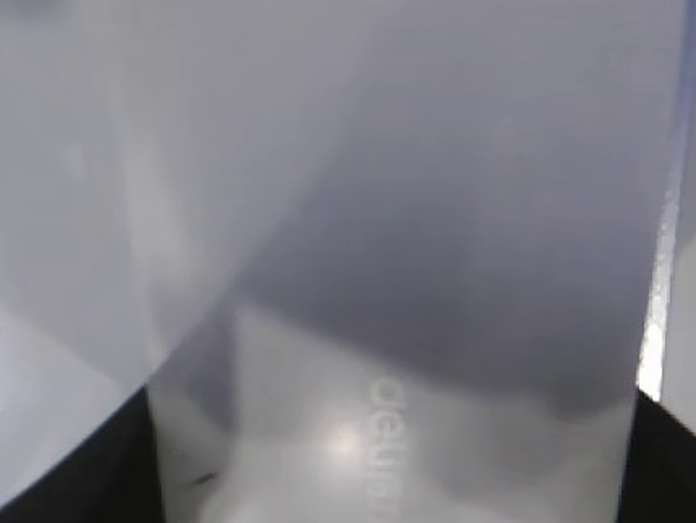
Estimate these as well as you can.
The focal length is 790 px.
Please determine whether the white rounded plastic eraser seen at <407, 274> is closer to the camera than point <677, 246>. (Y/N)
Y
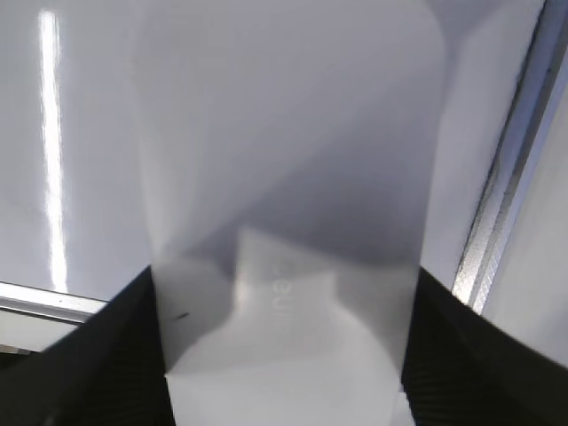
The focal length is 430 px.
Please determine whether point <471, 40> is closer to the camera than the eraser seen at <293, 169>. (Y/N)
N
